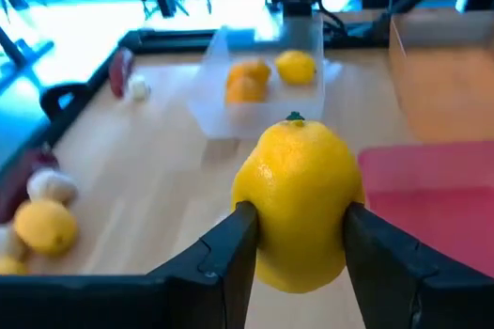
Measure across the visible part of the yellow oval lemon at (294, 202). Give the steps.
Real span ≈ 5.9 cm
Edge pixels: (271, 286), (318, 122)
Span in the image = √((318 - 271)² + (286 - 122)²) = 171 px
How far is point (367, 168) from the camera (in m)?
0.331
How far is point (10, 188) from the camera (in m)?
0.369
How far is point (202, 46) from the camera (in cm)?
61.2
